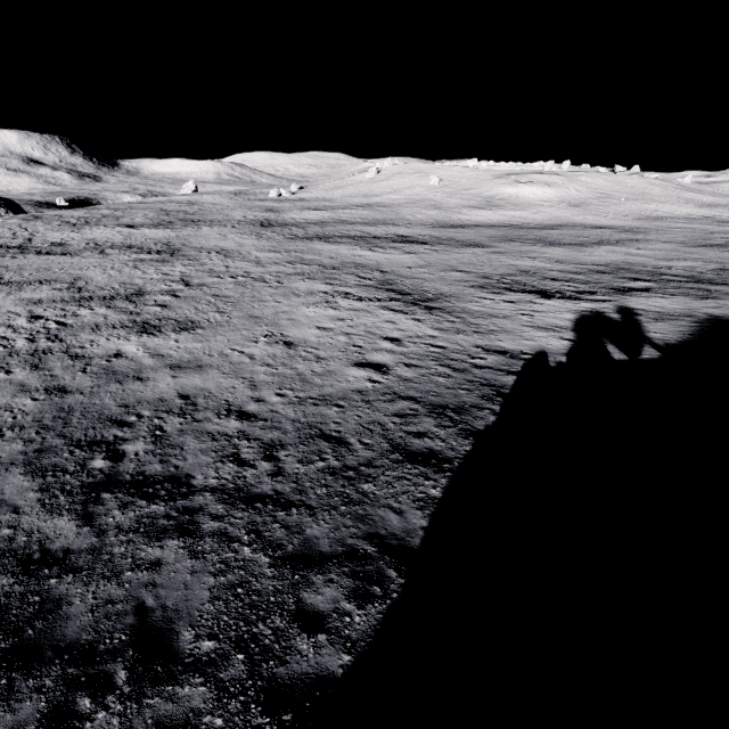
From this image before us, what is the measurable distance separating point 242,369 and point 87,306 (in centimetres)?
1399

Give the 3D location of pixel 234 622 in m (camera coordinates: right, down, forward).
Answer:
(-2.03, 4.01, 5.67)

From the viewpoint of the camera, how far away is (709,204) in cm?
7712

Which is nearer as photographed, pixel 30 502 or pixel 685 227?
pixel 30 502

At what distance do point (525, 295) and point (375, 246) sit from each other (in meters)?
20.7

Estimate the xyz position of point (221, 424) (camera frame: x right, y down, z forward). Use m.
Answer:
(-4.49, 1.88, 11.45)

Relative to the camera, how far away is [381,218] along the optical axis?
214 ft

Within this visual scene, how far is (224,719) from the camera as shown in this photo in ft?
14.8

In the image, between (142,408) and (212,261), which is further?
(212,261)

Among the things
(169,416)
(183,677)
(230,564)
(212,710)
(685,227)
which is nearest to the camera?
(212,710)

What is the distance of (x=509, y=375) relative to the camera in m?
14.0

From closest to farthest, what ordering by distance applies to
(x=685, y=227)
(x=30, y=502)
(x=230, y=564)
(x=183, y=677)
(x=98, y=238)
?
1. (x=183, y=677)
2. (x=230, y=564)
3. (x=30, y=502)
4. (x=98, y=238)
5. (x=685, y=227)

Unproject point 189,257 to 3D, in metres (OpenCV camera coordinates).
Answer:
(-16.55, -10.08, 34.50)

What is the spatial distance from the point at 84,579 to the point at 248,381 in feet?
26.6

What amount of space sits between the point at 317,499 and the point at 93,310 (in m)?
20.6

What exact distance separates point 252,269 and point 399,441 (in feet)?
82.0

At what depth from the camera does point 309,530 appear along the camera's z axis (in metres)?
7.38

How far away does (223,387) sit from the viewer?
13.5 meters

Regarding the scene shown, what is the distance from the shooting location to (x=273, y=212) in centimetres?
7262

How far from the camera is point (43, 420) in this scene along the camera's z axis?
11.7m

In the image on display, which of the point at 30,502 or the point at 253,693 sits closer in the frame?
the point at 253,693

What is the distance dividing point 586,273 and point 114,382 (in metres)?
33.3

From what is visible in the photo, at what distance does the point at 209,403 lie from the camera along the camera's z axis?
1258 cm
